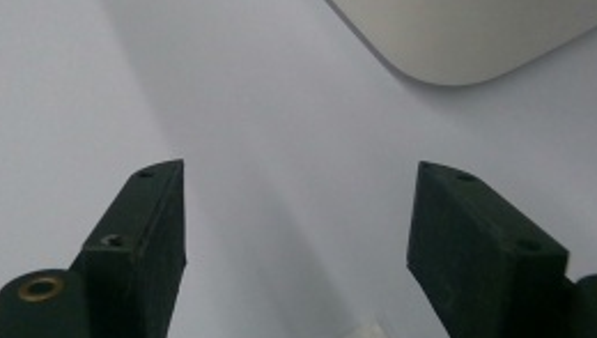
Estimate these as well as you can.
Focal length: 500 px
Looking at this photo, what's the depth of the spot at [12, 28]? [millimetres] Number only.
240
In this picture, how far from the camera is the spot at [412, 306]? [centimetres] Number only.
16.4
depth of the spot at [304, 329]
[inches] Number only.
6.4
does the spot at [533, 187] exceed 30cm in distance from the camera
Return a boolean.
False
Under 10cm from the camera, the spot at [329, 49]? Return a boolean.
False
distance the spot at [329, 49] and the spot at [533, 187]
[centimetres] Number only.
9.5
